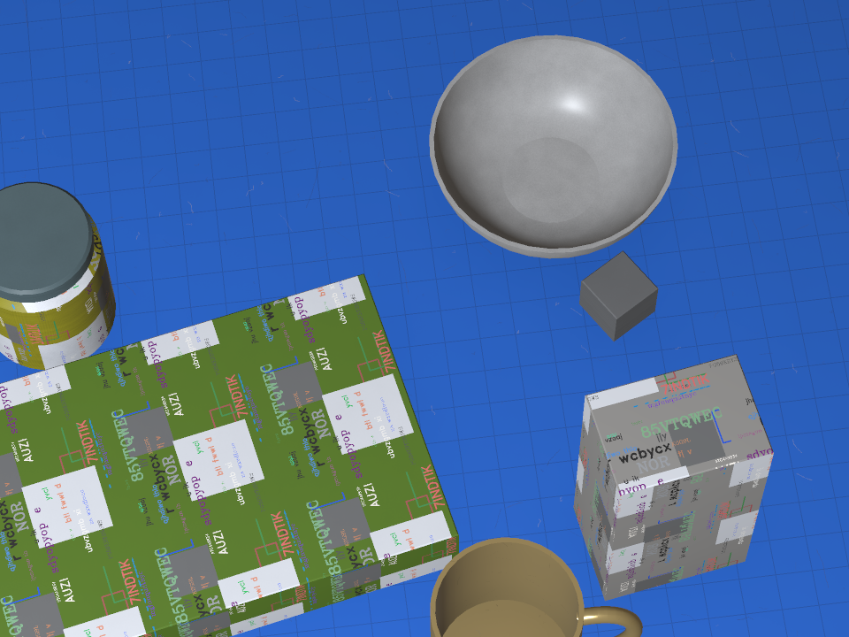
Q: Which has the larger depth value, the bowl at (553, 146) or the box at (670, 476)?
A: The bowl is further.
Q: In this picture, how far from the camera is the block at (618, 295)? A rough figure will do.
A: I'd say 1.8 meters.
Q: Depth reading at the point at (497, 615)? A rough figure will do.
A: The point at (497, 615) sits about 1.7 meters away.
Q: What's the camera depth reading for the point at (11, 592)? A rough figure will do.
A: Maybe 1.7 meters.
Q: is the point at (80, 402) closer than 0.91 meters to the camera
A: nope
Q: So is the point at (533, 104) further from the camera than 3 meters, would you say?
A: nope
